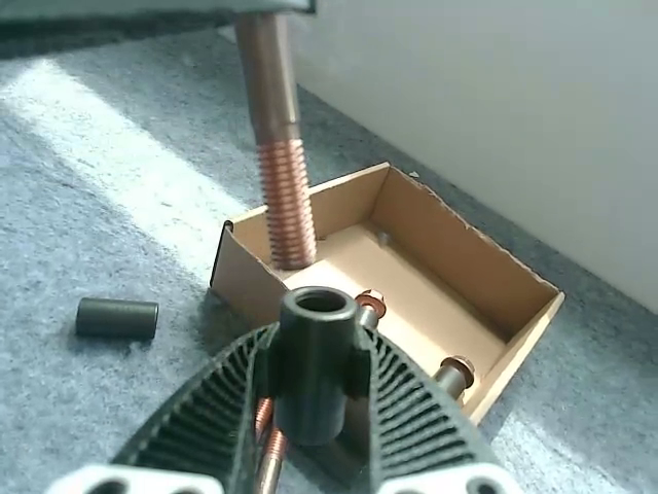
Can you tell how far the loose sleeve seen at x=116, y=318 is from the camera? ~217mm
distance camera the dark sleeve seen at x=311, y=360 ~112mm
Okay, the spot at x=388, y=79 versus the spot at x=580, y=22: which one's closer to the camera? the spot at x=580, y=22
